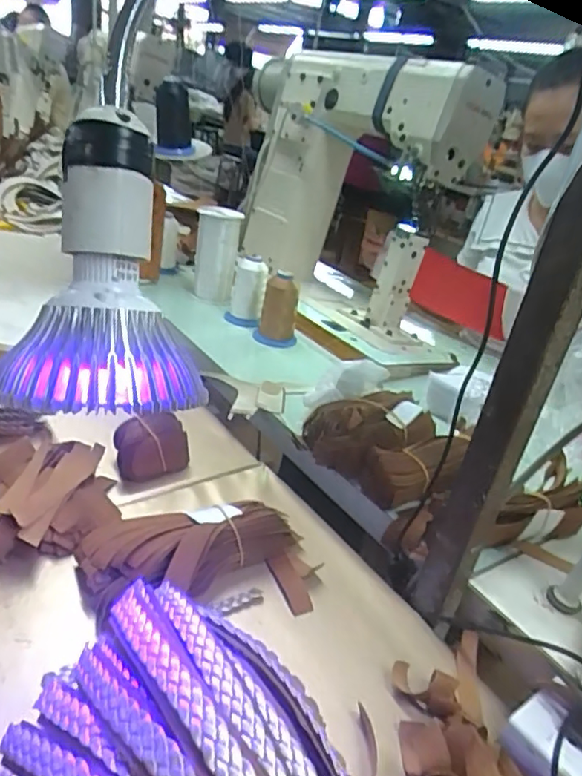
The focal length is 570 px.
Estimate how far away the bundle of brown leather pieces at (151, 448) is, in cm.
62.3
